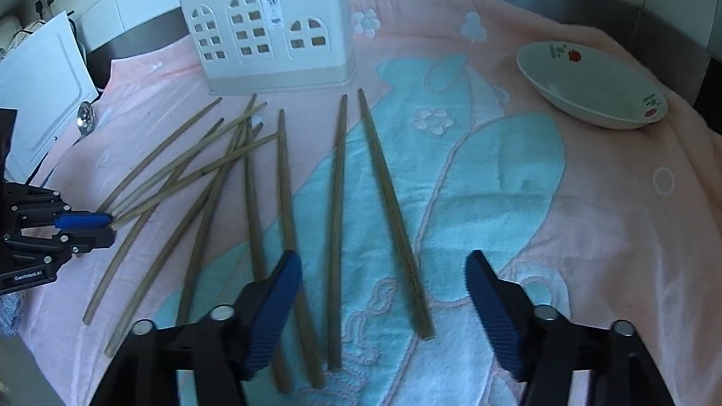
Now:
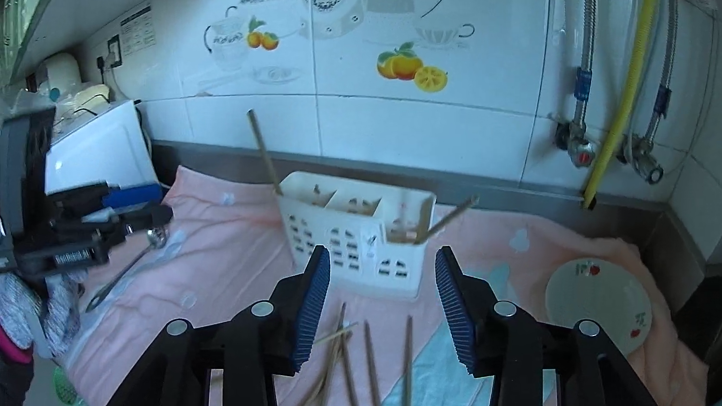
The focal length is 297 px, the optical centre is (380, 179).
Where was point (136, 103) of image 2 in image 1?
[69, 14]
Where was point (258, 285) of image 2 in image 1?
[173, 116]
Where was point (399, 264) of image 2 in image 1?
[312, 25]
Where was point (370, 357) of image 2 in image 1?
[282, 141]
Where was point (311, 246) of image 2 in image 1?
[217, 40]
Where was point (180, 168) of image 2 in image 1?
[113, 62]
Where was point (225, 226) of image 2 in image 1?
[150, 88]
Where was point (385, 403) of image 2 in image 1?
[299, 194]
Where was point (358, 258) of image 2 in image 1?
[264, 31]
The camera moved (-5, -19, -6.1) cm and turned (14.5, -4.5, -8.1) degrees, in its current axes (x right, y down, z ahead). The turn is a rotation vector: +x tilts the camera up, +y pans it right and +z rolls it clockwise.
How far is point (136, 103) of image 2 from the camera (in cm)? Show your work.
Same point in image 1: (69, 14)
Lens distortion: too large to triangulate
Depth ≈ 47.9 cm
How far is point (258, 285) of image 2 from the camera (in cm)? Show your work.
Same point in image 1: (173, 116)
Lens distortion: too large to triangulate
Depth ≈ 39.2 cm
